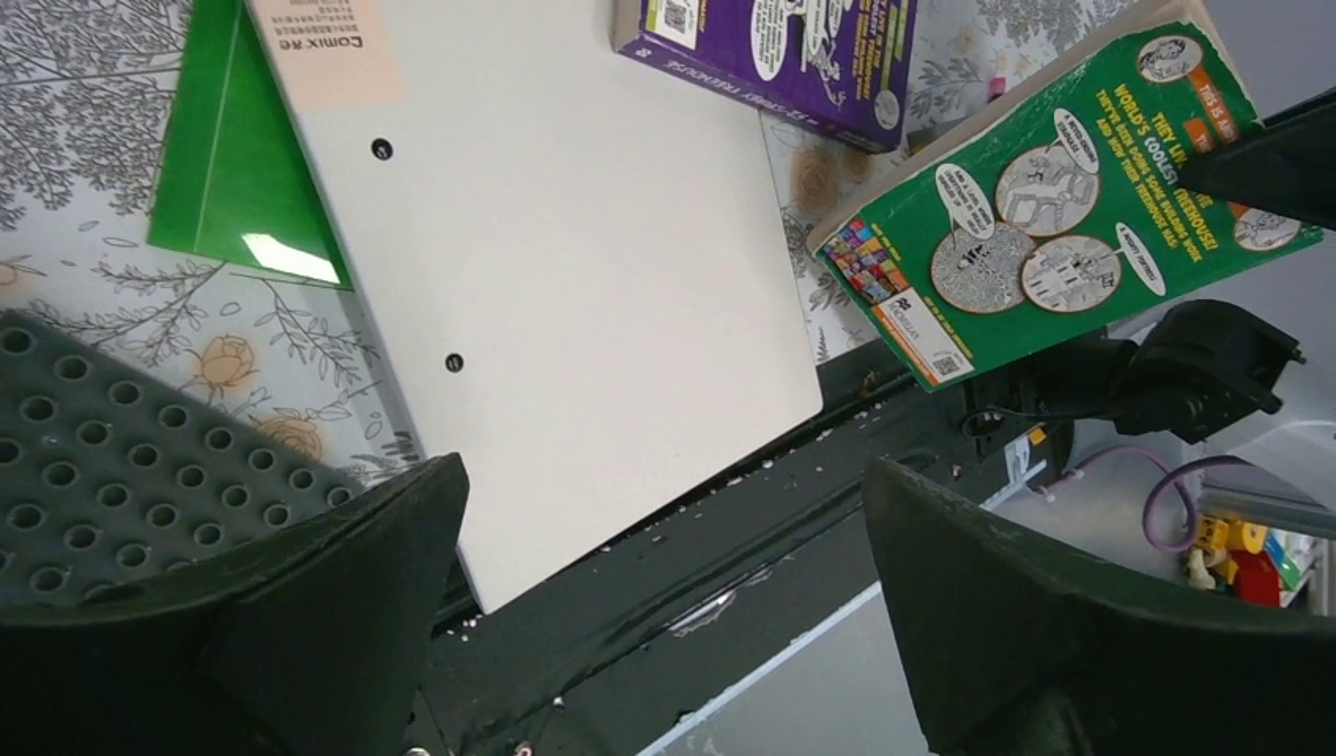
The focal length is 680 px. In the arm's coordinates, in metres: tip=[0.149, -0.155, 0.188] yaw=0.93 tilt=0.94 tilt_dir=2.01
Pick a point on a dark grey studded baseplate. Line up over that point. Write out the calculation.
Dark grey studded baseplate: at (145, 484)
Going straight down, the gripper lands at: (459, 403)
Offset right in the picture ≈ -0.108 m
Offset up in the picture ≈ -0.024 m
Picture right, in the arm's axes = (cos(yaw), sin(yaw)) = (cos(0.93), sin(0.93)) = (0.598, 0.802)
Picture up, in the arm's axes = (-sin(yaw), cos(yaw)) = (-0.802, 0.598)
Move = offset right · picture right + offset up · picture up = -0.108 · (0.598, 0.802) + (-0.024) · (-0.802, 0.598) = (-0.045, -0.101) m
Target = tip + move = (0.149, -0.155) + (-0.045, -0.101) = (0.104, -0.256) m
Distance to move = √((-0.045)² + (-0.101)²) = 0.111 m
Lined up before moving (within 0.02 m)? 0.111 ≥ 0.02, so no
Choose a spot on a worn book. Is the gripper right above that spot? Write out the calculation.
Worn book: at (1032, 232)
Going straight down, the gripper lands at: (459, 403)
Offset right in the picture ≈ 0.264 m
Offset up in the picture ≈ 0.081 m
Picture right, in the arm's axes = (cos(yaw), sin(yaw)) = (cos(0.93), sin(0.93)) = (0.598, 0.802)
Picture up, in the arm's axes = (-sin(yaw), cos(yaw)) = (-0.802, 0.598)
Move = offset right · picture right + offset up · picture up = 0.264 · (0.598, 0.802) + 0.081 · (-0.802, 0.598) = (0.093, 0.260) m
Target = tip + move = (0.149, -0.155) + (0.093, 0.260) = (0.242, 0.105) m
Distance to move = √(0.093² + 0.260²) = 0.276 m
Lined up (within 0.02 m)? 0.276 ≥ 0.02, so no
